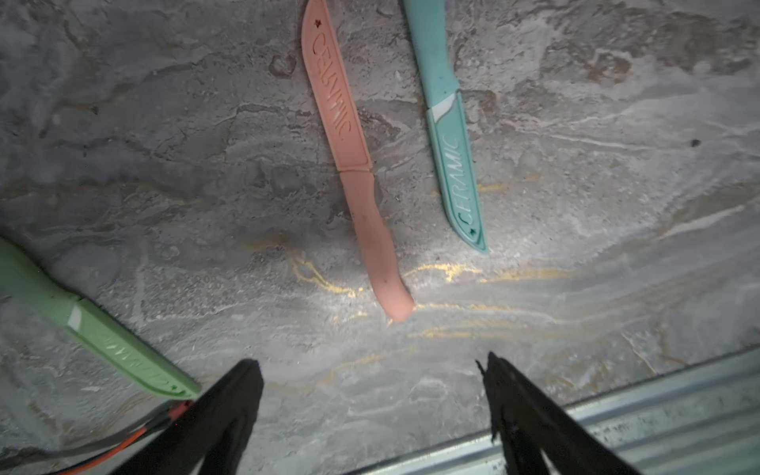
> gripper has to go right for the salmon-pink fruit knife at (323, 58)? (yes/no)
No
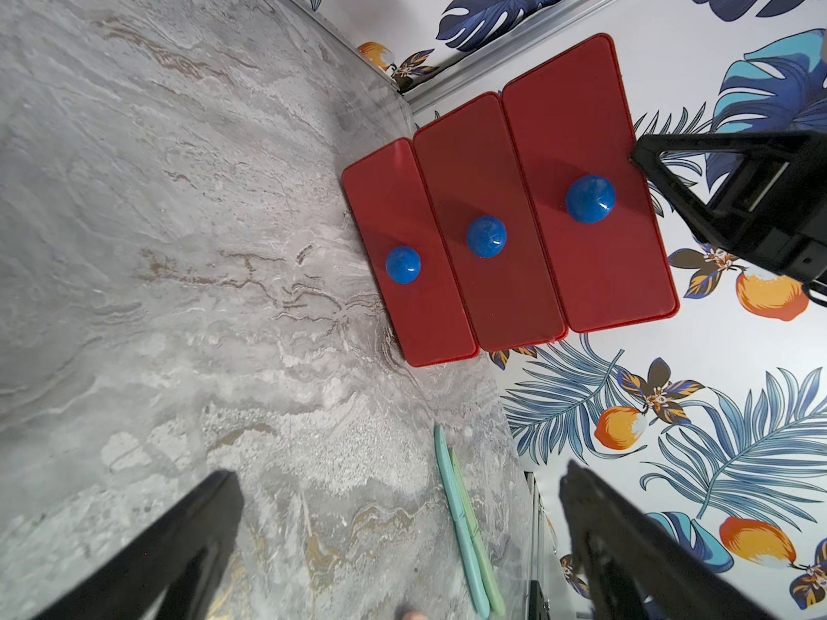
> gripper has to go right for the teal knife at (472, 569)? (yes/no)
Yes
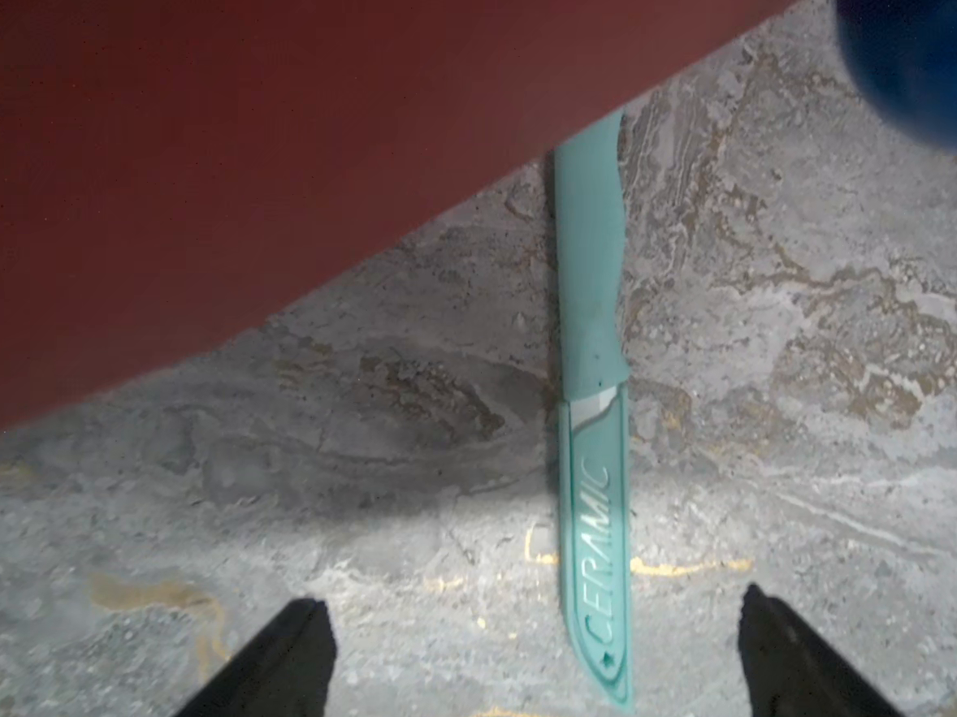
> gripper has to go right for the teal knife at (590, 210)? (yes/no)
Yes
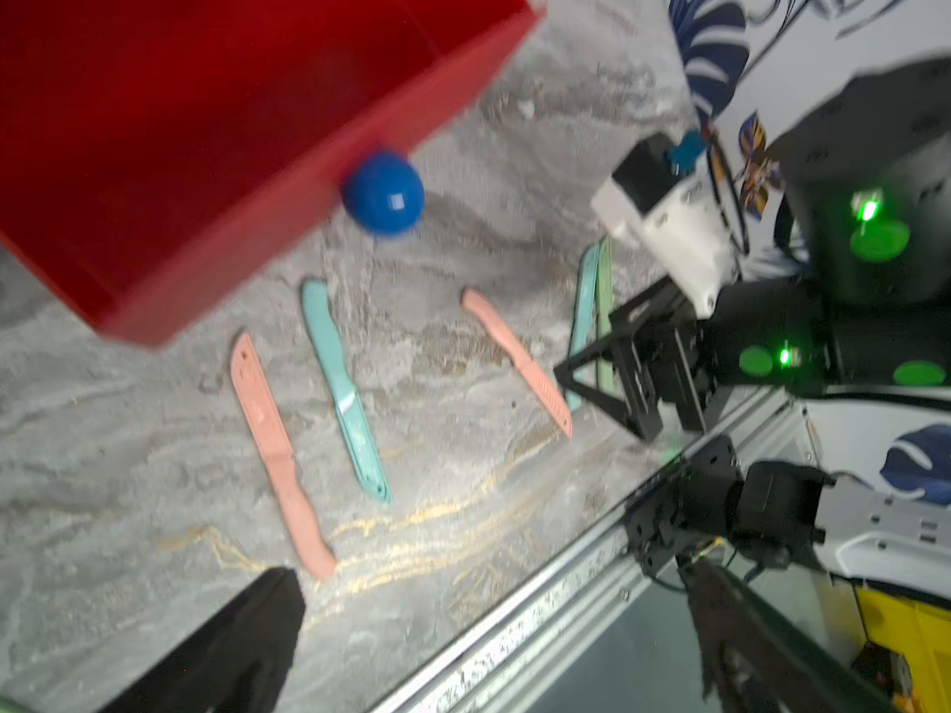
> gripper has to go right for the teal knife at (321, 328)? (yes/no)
No
